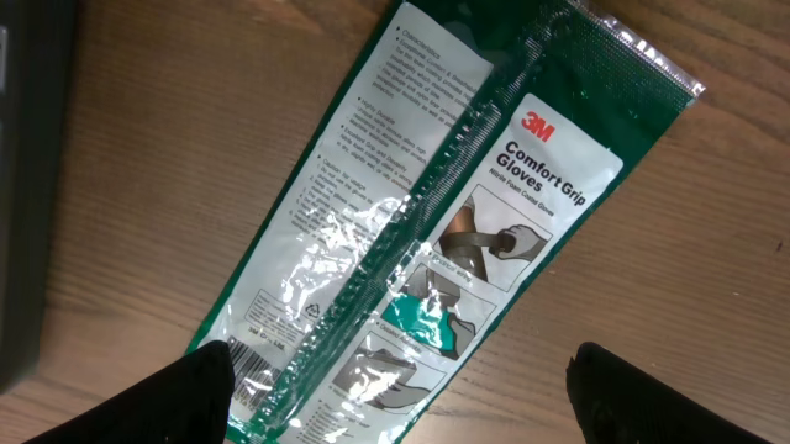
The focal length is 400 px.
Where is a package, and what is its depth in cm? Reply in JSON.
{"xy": [509, 100], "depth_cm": 17.9}
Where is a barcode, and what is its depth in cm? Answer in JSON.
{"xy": [256, 375], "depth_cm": 22.4}
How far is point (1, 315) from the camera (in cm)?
19.7
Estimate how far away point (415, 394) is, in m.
0.221
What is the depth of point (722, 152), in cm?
19.4
